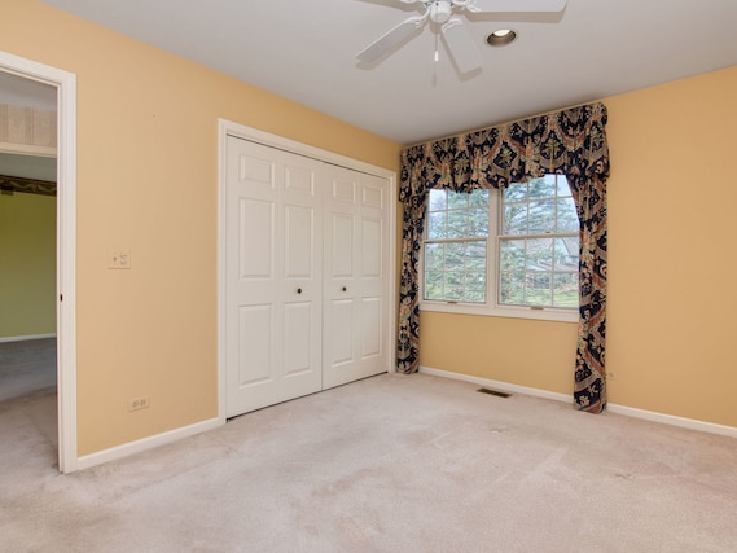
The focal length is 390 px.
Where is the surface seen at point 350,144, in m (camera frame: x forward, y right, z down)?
(3.85, -0.18, -1.31)

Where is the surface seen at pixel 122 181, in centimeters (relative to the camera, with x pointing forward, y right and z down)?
(240, -152, -58)

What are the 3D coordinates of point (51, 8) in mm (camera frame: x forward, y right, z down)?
(2140, -1739, -1470)

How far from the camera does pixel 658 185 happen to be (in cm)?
298

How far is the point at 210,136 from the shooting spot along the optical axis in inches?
111

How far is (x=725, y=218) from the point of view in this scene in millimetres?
2729

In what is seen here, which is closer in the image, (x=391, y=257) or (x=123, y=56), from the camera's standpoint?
(x=123, y=56)

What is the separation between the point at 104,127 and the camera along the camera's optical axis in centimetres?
233

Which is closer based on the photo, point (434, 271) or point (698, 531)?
point (698, 531)

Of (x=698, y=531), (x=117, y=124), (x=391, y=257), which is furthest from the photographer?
(x=391, y=257)

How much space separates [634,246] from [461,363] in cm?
190

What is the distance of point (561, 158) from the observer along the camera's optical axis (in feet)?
10.8

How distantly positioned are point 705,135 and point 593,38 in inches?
48.6

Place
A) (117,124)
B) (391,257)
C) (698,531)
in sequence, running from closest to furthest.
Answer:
(698,531) → (117,124) → (391,257)

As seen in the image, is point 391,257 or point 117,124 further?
point 391,257

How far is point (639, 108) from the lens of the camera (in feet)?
9.99

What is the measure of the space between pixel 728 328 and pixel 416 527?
2.62 meters

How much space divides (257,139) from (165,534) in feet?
8.53

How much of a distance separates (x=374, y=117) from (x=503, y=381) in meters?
2.82

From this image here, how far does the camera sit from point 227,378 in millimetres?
2941

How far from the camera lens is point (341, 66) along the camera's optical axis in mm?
2733

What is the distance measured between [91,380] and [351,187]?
264 cm

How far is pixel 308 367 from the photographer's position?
11.7 ft
